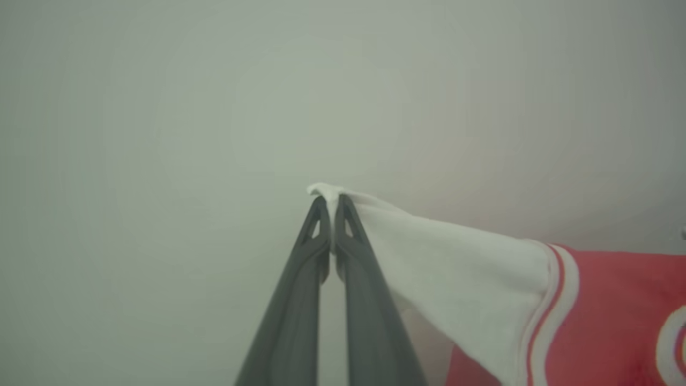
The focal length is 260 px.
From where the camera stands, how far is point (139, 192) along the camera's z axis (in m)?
0.267

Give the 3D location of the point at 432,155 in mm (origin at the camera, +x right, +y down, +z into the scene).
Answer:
(87, -28, 249)

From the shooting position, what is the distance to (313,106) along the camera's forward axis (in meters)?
0.235

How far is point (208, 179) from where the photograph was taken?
0.261 meters

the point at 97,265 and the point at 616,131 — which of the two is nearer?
the point at 616,131

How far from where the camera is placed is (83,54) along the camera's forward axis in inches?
8.72

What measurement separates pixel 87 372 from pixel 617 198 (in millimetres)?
757

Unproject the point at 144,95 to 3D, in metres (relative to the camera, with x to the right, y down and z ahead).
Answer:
(-0.180, -0.082, 0.234)

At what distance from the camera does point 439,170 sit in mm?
254

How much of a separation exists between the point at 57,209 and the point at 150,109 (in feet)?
0.579

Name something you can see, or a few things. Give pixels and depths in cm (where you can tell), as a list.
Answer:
- shirt (616, 322)
- pale grey-green backdrop (161, 107): 23.7 cm

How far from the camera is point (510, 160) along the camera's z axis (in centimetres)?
24.9

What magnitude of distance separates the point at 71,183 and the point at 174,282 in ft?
0.507

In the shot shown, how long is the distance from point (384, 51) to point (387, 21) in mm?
22

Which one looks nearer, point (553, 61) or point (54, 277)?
point (553, 61)

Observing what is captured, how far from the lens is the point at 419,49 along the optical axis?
21.8 cm

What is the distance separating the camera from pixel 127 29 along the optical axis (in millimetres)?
215

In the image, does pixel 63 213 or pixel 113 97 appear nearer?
pixel 113 97
